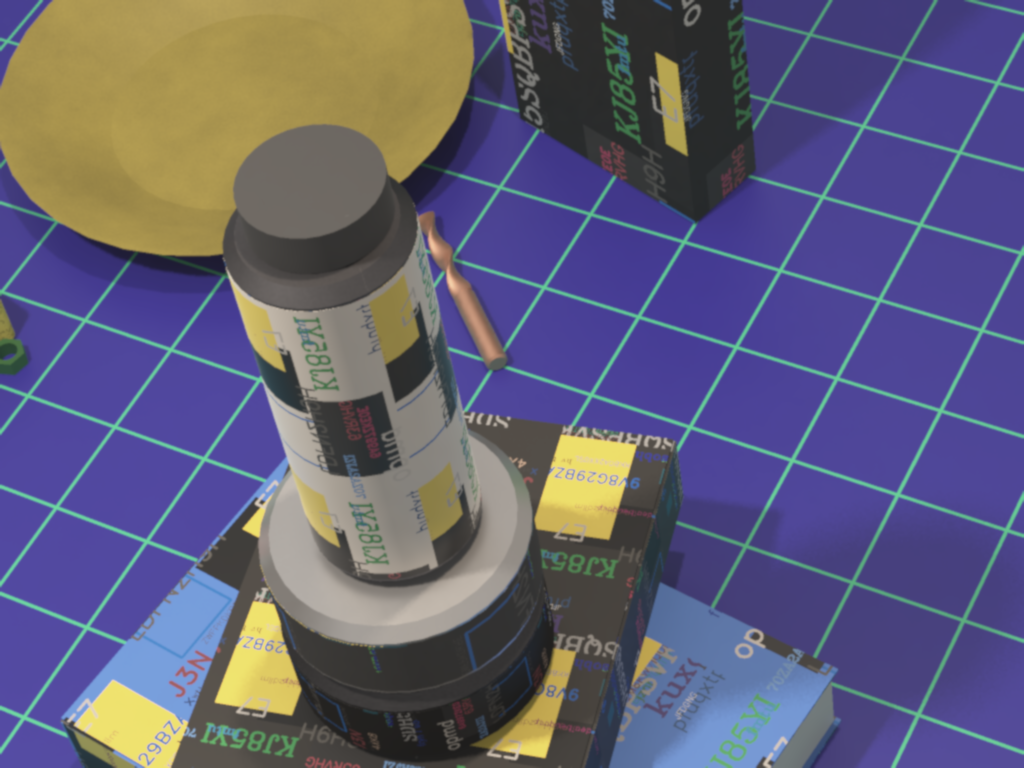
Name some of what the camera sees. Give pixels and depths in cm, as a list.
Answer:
- nut [14,361]: 104.0 cm
- can [364,400]: 71.9 cm

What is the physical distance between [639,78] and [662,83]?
0.043ft

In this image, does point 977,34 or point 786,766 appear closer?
point 786,766

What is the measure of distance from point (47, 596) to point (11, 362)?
112mm

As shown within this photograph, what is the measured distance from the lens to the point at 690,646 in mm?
885

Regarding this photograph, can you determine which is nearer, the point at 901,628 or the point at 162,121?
the point at 901,628

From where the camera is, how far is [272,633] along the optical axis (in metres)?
0.87

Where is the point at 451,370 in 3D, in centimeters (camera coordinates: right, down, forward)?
(-1.7, -0.4, 75.0)

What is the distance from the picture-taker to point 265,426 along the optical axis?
1.01 metres

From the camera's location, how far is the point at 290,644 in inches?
32.55

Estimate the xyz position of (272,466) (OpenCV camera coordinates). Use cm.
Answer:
(-9.1, 3.1, 99.9)

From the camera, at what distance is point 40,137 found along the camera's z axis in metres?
1.10

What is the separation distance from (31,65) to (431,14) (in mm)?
172

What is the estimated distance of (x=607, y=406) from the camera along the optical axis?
996mm

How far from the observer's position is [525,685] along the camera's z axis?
828mm

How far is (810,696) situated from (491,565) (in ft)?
0.46

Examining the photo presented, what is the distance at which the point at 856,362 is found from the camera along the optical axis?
0.99 m
